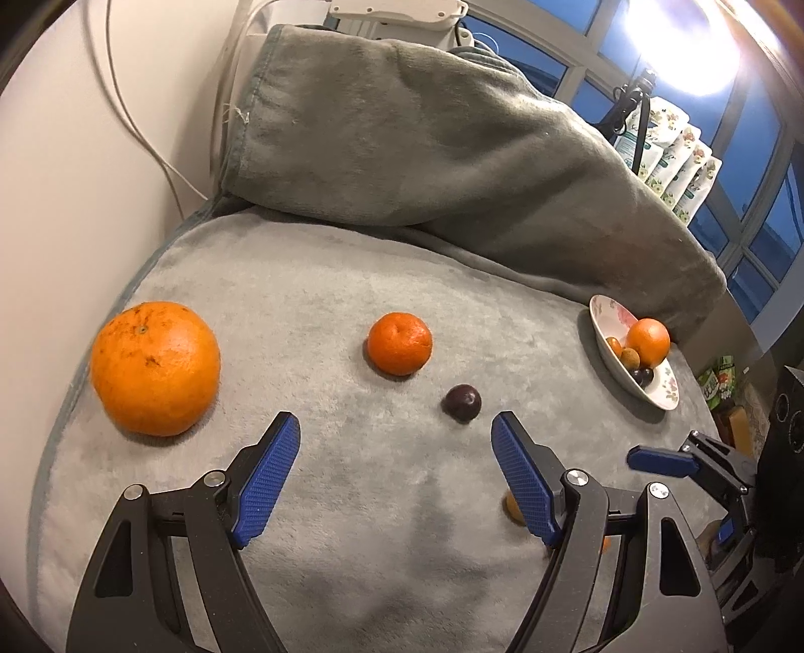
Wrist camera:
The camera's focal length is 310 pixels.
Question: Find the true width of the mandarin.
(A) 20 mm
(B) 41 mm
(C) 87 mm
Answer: (B)

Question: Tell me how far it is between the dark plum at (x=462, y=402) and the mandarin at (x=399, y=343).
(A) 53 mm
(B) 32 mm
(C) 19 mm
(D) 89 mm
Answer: (A)

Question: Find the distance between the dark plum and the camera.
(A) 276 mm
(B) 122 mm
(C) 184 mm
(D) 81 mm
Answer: (C)

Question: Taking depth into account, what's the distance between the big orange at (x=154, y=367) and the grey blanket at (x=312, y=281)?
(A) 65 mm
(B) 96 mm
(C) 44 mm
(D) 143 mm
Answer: (D)

